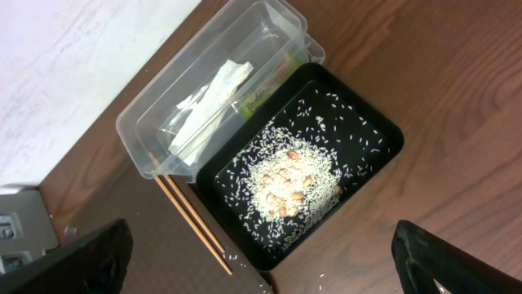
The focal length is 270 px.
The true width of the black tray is 19cm.
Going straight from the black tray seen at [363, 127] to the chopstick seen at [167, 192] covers 35cm.
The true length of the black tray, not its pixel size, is 29cm.
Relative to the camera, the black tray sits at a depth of 39cm.
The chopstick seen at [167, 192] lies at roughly 48cm from the camera.
